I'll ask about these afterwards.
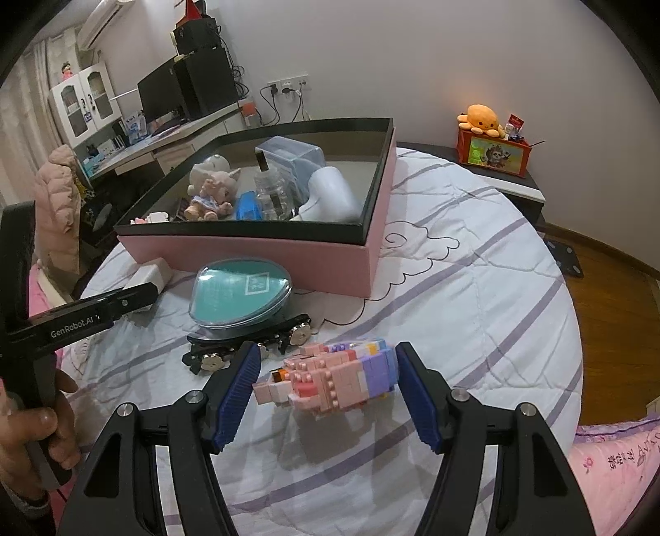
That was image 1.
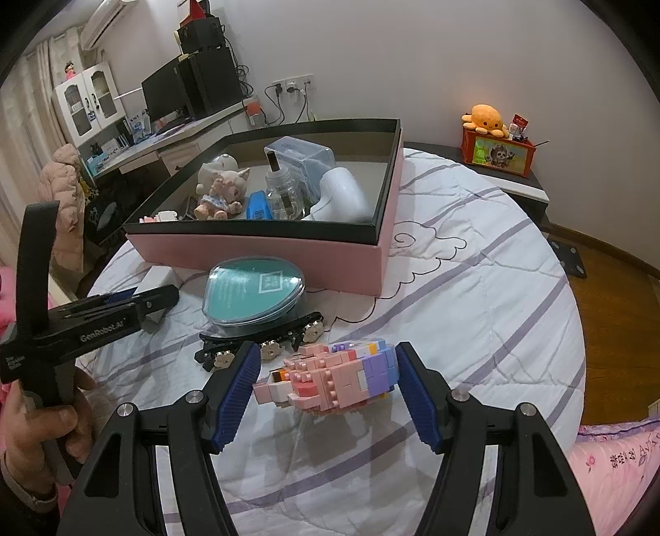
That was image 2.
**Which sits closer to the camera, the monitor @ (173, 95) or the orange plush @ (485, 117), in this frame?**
orange plush

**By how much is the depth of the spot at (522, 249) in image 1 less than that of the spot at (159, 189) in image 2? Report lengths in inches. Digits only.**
3.5

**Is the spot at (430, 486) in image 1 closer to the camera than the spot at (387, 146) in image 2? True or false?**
true

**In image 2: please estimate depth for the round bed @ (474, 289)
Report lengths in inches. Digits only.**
6.3

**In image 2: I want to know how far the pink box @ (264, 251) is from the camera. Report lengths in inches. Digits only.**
6.8

